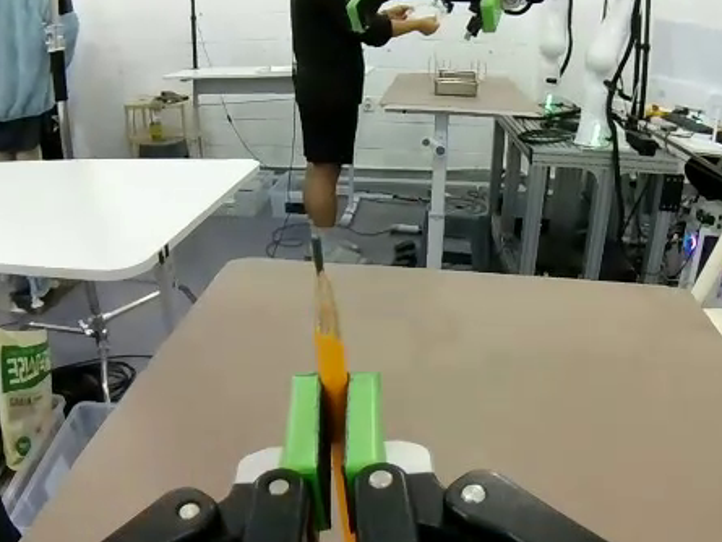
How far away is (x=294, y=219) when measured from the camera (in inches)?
142.54

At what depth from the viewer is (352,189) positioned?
13.361 ft

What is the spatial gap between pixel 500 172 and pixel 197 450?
289.3cm

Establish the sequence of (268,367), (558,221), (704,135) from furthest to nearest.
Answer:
(558,221) > (704,135) > (268,367)

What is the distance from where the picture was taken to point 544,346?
57.1 cm

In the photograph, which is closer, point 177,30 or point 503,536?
point 503,536

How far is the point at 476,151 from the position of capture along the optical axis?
13.097 feet

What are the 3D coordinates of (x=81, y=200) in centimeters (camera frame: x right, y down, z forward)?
(-50.8, -12.7, 98.6)

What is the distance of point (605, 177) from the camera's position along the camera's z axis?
2.124 metres

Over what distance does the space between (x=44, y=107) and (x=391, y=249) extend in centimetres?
187.6

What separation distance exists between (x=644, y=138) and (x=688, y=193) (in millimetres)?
578

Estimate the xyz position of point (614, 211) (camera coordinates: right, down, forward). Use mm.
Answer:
(1166, -265, 2534)

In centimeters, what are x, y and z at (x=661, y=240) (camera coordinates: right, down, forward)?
(125.1, -11.7, 223.7)

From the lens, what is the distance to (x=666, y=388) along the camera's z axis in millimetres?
501

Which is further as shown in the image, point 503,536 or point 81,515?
point 81,515

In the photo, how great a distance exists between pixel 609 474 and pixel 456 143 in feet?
12.331

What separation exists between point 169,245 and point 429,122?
342.8 centimetres

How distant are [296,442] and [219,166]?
3.766 ft

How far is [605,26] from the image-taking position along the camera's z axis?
193.8cm

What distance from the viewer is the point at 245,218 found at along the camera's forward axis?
366.0 cm

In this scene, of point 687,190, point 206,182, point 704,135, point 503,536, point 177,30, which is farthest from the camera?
point 177,30

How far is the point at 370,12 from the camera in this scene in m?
0.402

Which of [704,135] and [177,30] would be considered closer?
[704,135]
